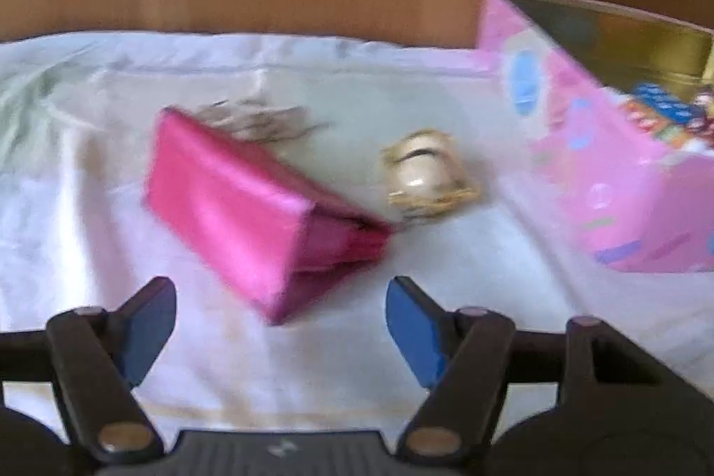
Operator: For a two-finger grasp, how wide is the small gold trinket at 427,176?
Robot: 4.3 cm
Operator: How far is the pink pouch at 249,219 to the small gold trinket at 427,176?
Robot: 10.0 cm
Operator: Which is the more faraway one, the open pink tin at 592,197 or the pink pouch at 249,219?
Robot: the open pink tin
